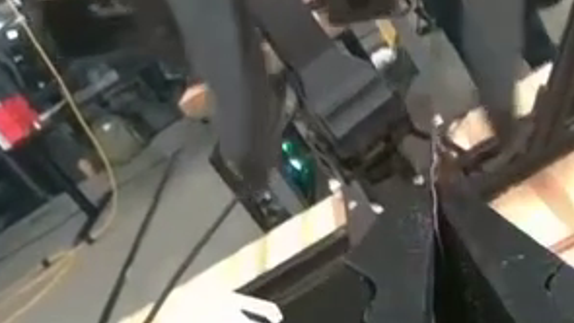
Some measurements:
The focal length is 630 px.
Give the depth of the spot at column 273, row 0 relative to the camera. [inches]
20.5
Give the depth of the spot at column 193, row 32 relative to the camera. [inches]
5.0
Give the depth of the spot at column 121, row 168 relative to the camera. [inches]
196.1
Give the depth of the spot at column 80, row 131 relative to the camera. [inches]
187.4
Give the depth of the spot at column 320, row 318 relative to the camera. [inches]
2.5
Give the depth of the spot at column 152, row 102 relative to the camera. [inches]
188.6
